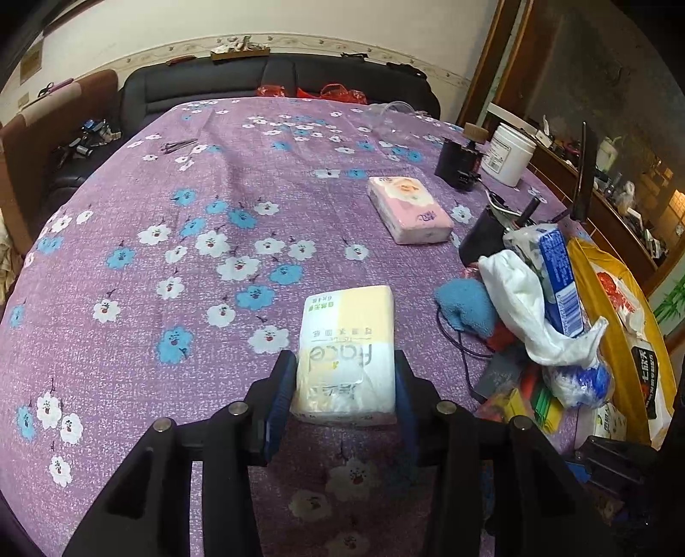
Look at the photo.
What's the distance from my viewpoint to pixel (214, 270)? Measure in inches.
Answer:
6.2 inches
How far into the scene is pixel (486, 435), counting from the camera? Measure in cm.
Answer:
6.5 centimetres
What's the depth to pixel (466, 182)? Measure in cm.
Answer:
29.7 centimetres
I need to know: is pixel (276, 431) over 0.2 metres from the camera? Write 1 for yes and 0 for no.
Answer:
0
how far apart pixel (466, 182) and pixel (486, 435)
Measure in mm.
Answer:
319 millimetres
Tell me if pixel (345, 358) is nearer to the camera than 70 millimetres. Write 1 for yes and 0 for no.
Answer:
0
